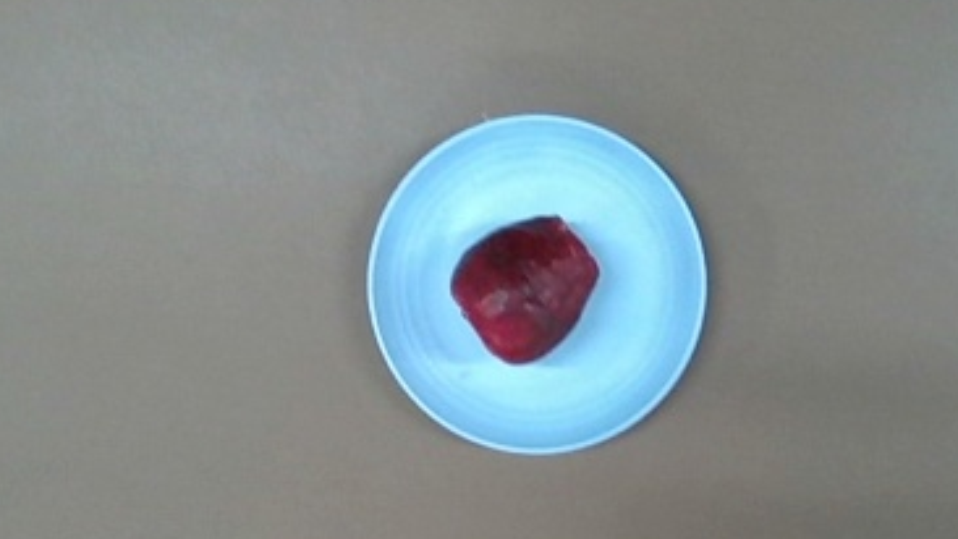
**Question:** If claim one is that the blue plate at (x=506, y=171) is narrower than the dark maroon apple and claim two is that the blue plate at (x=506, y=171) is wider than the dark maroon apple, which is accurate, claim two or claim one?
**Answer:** claim two

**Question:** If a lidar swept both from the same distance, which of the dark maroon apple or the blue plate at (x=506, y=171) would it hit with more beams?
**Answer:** the blue plate

